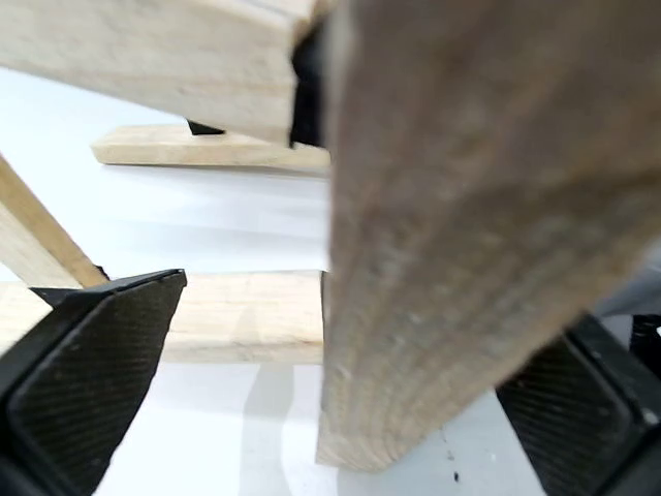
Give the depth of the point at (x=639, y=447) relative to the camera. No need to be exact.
Roughly 11 centimetres from the viewpoint.
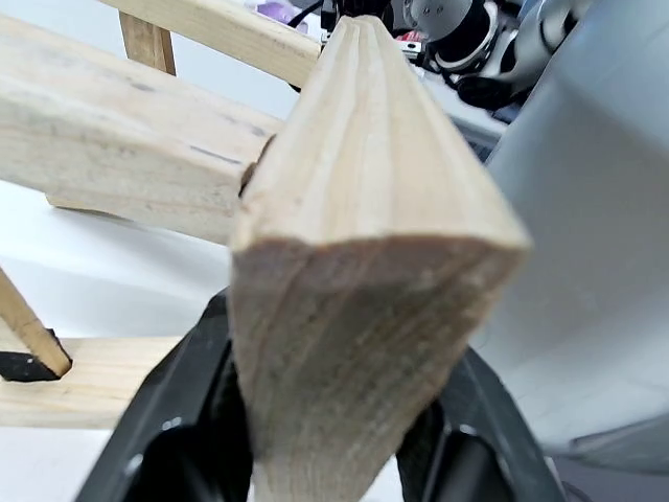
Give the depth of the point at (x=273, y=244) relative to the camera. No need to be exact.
Roughly 9 centimetres from the viewpoint.
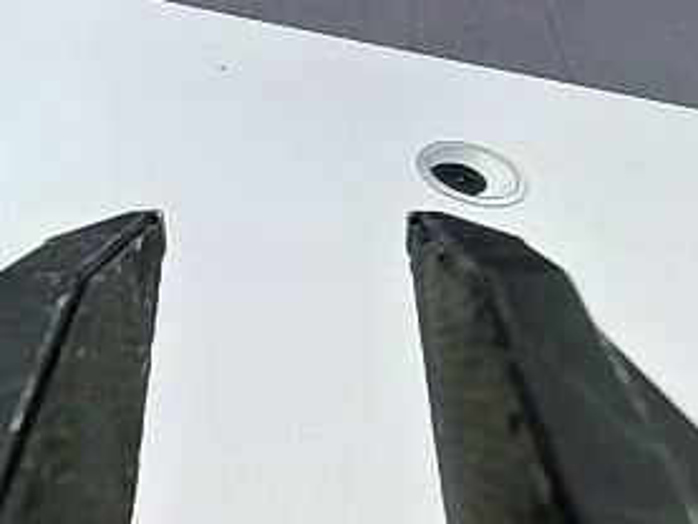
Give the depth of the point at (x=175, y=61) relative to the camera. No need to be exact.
Roughly 41 centimetres from the viewpoint.
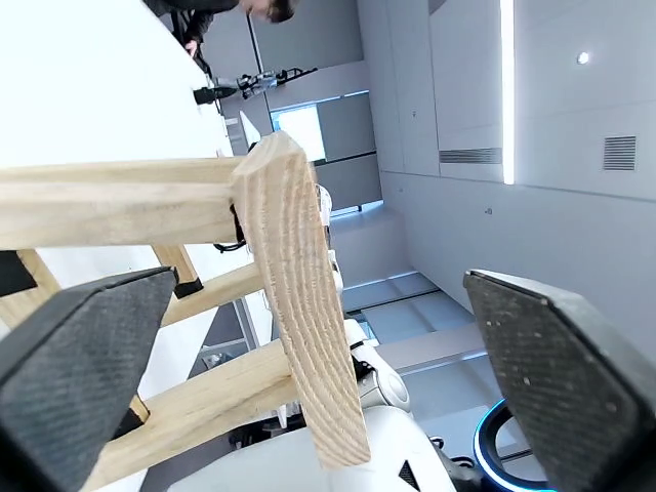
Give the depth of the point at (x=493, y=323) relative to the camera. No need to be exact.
Roughly 9 centimetres from the viewpoint.
